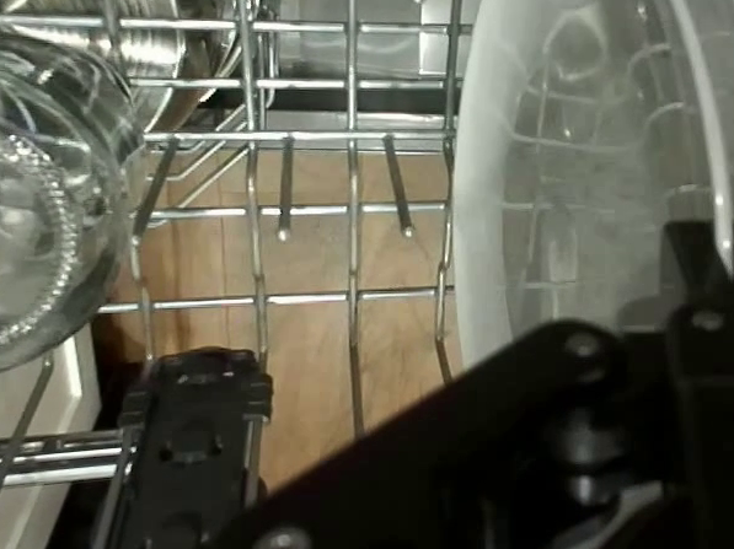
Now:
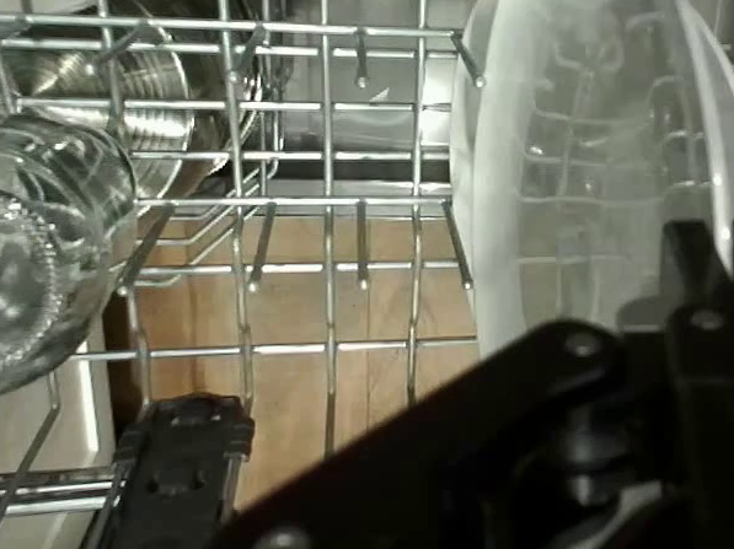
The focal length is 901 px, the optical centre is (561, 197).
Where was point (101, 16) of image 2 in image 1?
out of view
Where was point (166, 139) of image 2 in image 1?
[153, 65]
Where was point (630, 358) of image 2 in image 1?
on the gripper
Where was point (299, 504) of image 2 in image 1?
on the gripper
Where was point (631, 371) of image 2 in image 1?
on the gripper
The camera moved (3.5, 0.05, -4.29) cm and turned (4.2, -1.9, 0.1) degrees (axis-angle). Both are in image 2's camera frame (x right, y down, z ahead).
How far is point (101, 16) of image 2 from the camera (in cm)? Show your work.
In image 1: out of view, so can't triangulate
Depth ~ 36.5 cm
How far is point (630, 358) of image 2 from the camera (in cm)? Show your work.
In image 1: it moves with the camera, so can't triangulate
Depth ~ 12.8 cm
